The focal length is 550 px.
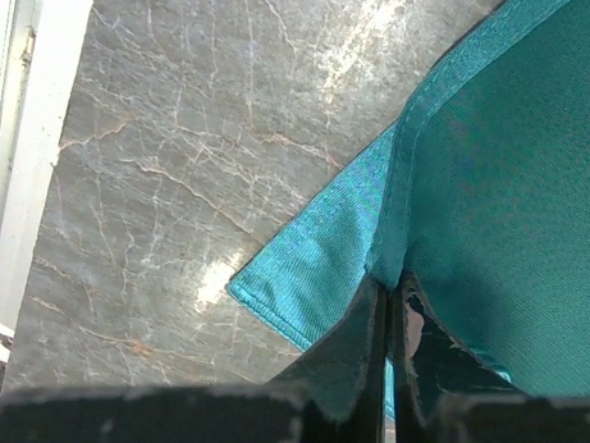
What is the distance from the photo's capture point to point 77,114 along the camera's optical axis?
7.24 inches

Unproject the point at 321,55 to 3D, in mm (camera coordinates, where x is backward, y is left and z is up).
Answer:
(-140, -7, 42)

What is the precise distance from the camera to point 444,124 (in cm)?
13.5

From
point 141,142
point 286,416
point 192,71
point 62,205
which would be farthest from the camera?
point 62,205

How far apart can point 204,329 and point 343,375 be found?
0.501ft

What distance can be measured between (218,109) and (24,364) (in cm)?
20.1

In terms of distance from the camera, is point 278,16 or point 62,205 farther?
point 62,205

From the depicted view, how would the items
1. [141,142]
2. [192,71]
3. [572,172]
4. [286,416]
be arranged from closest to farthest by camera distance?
[286,416], [572,172], [192,71], [141,142]

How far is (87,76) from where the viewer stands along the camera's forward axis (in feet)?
0.570

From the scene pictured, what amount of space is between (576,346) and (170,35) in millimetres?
149

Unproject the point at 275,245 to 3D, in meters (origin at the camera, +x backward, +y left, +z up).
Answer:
(-0.183, 0.005, -0.008)

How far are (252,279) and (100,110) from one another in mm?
71

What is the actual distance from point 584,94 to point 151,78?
4.58 inches

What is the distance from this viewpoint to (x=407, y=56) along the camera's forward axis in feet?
0.430

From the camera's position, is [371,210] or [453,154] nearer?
[453,154]

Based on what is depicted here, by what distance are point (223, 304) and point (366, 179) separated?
0.281 feet

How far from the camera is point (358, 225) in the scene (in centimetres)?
16.7

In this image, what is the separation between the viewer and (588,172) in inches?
4.99

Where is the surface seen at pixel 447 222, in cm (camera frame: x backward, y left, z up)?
(-14.9, -4.2, 0.0)

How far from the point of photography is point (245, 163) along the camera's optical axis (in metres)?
0.170

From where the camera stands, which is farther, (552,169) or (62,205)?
(62,205)

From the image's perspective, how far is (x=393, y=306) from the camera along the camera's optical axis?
117 millimetres

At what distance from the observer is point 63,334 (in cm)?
26.8
